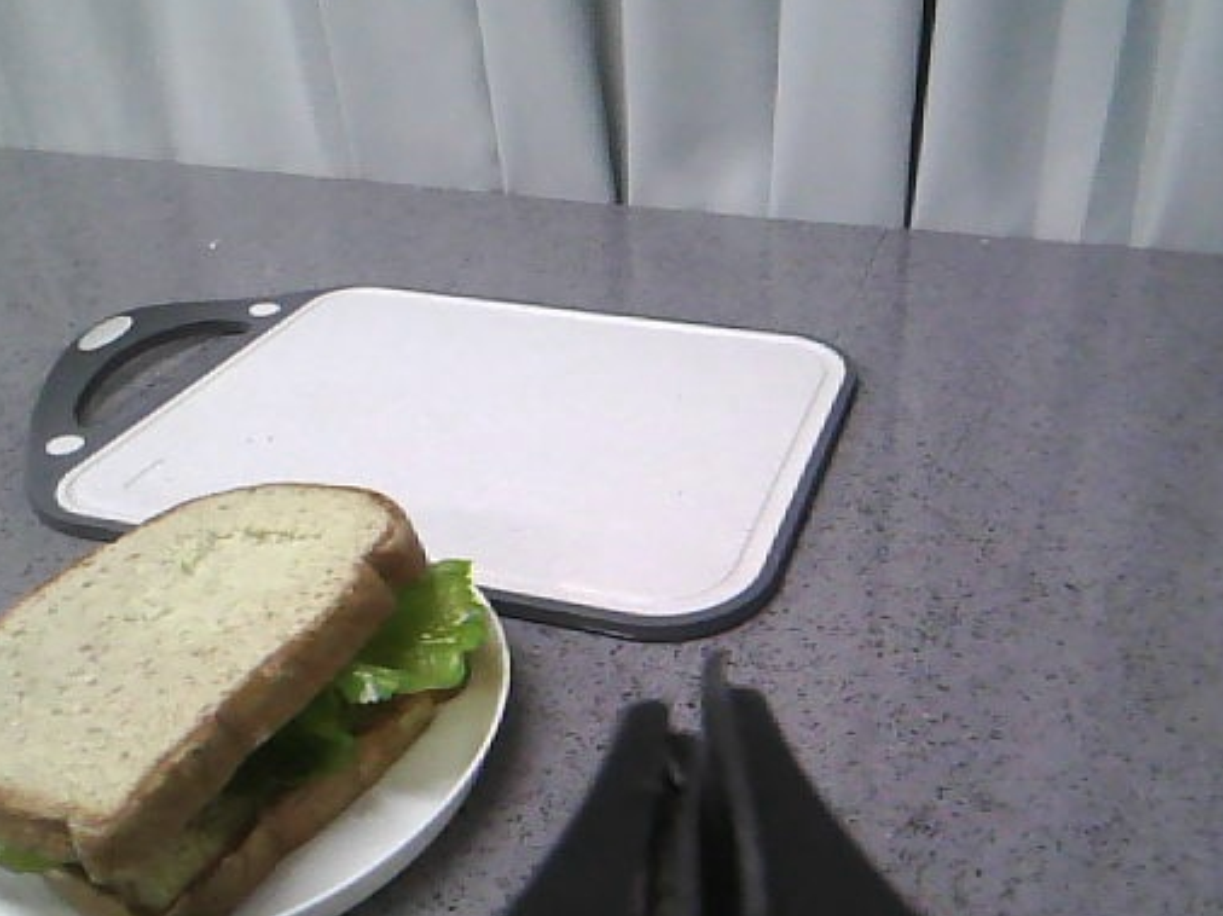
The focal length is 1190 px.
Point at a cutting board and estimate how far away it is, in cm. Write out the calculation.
Position in the image: (619, 467)
Edges: (38, 406), (811, 497)
Apparent span = √((811 - 38)² + (497 - 406)²) = 778 px
True span ≈ 35.8 cm
Depth = focal length × true span / apparent span = 1190 × 35.8 / 778 = 54.8 cm
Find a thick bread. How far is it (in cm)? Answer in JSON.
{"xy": [78, 731], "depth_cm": 29.6}
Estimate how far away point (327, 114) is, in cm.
84.2
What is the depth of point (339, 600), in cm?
33.0
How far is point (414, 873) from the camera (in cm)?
33.4
